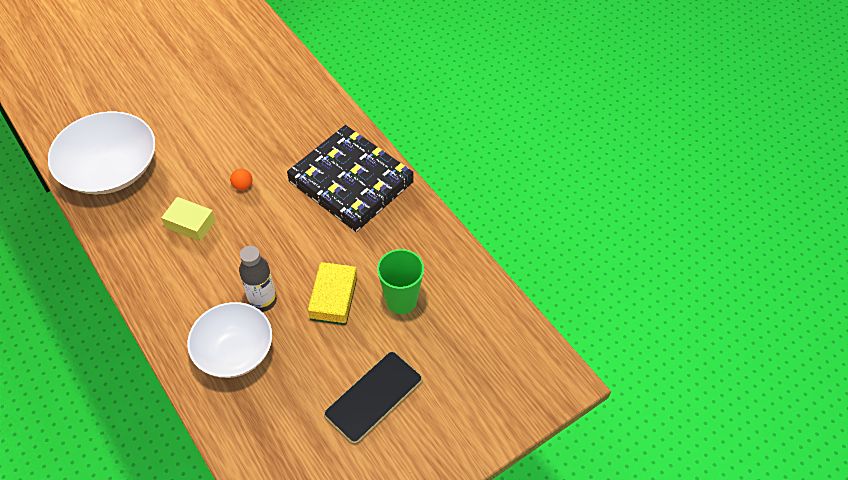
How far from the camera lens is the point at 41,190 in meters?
2.611

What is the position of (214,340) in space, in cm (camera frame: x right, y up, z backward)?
(-34.1, -16.3, -140.4)

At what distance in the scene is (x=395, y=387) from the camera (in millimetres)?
1358

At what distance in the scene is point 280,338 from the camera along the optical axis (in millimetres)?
1415

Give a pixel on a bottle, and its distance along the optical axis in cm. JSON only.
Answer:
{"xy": [257, 279], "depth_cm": 136.3}

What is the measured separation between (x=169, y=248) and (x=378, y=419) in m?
0.495

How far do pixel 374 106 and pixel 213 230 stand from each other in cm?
136.5

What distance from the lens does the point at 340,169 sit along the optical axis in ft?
5.170

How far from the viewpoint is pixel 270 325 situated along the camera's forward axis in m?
1.376

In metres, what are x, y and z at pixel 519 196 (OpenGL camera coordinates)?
(0.289, 0.132, -2.612)

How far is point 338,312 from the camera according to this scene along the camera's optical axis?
1403 millimetres

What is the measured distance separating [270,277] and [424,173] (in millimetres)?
1317

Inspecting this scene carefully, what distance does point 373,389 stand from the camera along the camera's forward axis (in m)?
1.355

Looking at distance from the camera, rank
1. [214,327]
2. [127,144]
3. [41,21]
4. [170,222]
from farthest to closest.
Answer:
[41,21] > [127,144] > [170,222] > [214,327]

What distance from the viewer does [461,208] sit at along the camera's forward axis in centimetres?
258.4

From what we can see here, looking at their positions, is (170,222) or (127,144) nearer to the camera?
(170,222)

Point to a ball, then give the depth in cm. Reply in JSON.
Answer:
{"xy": [241, 179], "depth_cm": 155.8}

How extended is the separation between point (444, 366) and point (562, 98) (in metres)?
1.658

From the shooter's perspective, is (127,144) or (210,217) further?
(127,144)
